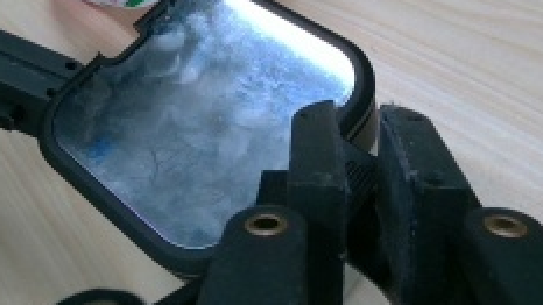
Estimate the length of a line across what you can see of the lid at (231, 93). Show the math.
Actual span ≈ 7.1 cm
Endpoints: (101, 209), (310, 24)
Span in pixels = √((310 − 101)² + (209 − 24)²) = 279 px
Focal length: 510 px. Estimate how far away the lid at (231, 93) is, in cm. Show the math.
Depth = focal length × actual span ÷ span in pixels = 510 × 7.1 ÷ 279 = 13.0 cm
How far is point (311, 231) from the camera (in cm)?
7.6
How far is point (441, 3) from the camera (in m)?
0.264
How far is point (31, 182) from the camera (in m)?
0.248
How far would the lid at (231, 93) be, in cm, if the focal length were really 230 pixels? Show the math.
Depth = focal length × actual span ÷ span in pixels = 230 × 7.1 ÷ 279 = 5.9 cm
